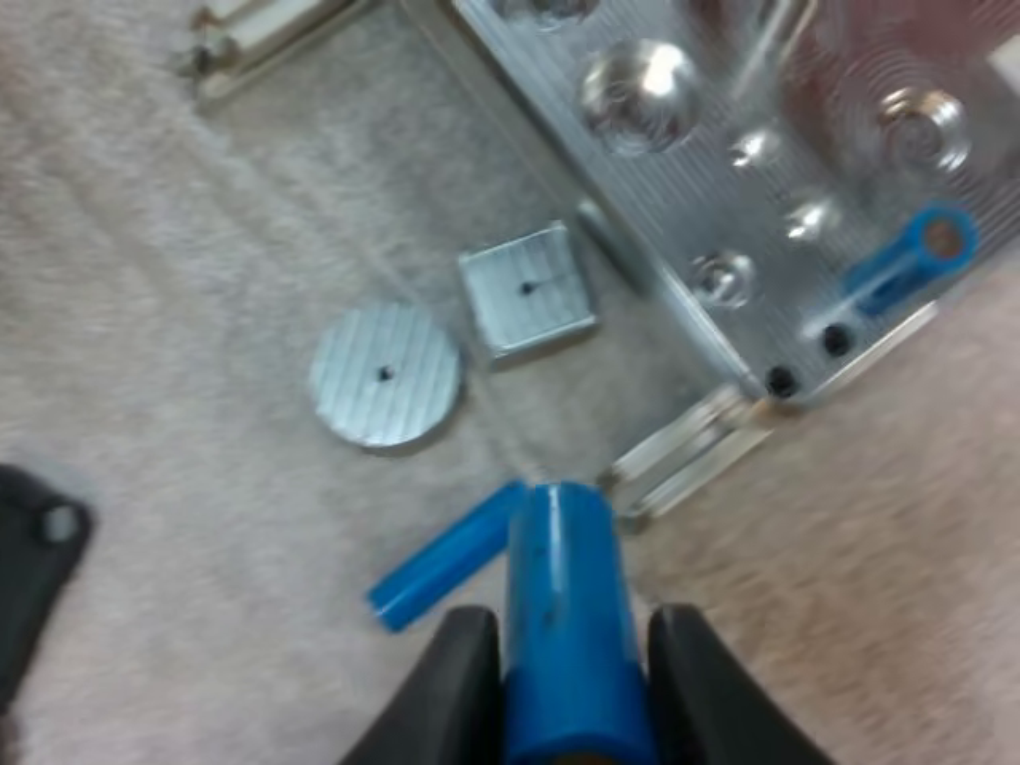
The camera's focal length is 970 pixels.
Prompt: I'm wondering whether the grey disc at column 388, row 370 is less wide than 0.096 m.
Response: Yes

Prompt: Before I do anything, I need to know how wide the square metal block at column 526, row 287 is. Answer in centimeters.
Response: Probably around 3.9 cm.

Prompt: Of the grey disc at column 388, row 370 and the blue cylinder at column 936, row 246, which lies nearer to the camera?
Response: The blue cylinder is closest.

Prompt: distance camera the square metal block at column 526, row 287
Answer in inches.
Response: Approximately 13.1 in.

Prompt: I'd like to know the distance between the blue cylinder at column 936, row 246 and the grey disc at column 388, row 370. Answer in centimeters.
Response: I'd say 17.2 cm.

